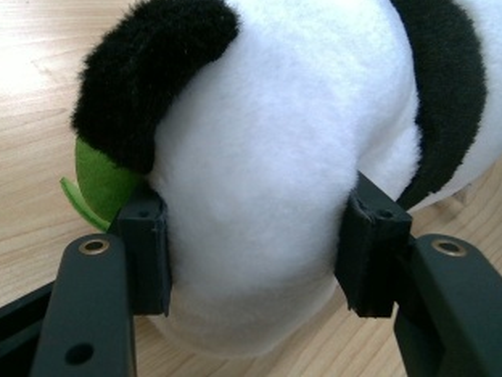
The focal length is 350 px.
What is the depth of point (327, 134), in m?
0.078
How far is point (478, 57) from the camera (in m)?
0.102
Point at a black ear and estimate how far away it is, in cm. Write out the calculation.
Pixel: (172, 34)
Edges: (103, 39), (181, 89)
Apparent span = sqrt((181 - 103)^2 + (89 - 39)^2) = 93 px
Actual span ≈ 1.9 cm
Distance = focal length * actual span / apparent span = 350 * 1.9 / 93 = 7.2 cm
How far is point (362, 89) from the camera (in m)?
0.081
